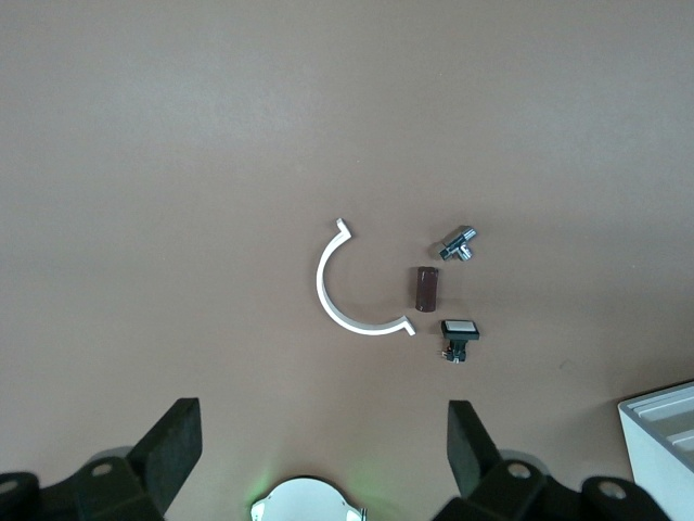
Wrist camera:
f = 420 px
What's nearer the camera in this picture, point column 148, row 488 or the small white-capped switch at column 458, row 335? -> point column 148, row 488
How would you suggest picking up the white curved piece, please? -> Grip it gently across its thin band.
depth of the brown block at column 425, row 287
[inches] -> 23.5
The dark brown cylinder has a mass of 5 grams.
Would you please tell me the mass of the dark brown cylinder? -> The dark brown cylinder has a mass of 5 grams.
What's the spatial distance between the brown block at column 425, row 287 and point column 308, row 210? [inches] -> 7.8
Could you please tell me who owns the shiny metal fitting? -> I'm sorry, but the photo can't tell me who owns it.
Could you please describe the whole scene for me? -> A few small items, including a white curved piece, a dark brown cylinder, a shiny metal fitting and a black part with a pale top, lie on a plain greyish-beige surface. Black gripper fingers reach in from the lower corners, with a rounded white object between them at the bottom edge. Part of a white, box-like object shows at the right.
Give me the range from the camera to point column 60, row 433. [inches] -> 27.3
